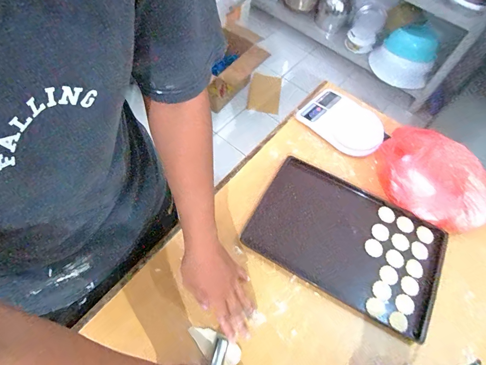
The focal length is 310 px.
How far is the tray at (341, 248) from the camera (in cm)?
64.4
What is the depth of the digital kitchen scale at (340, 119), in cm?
77.4
